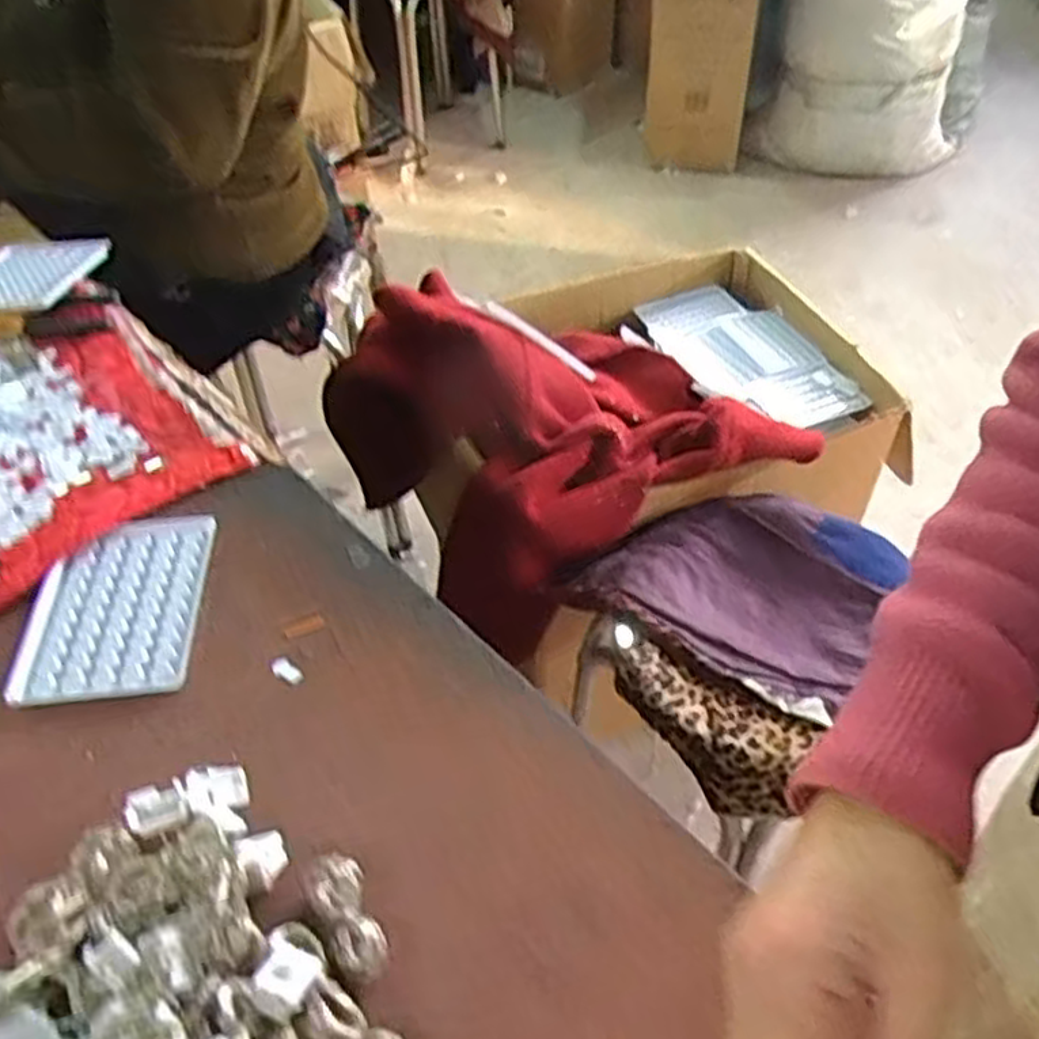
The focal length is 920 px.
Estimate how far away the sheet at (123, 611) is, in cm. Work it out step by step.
Opposite edges: (4, 699), (214, 518)
Physical size: about 16.8 cm
Apparent size = sqrt((214 - 4)^2 + (699 - 518)^2) = 277 px
Distance = focal length * physical size / apparent size = 920 * 16.8 / 277 = 55.8 cm
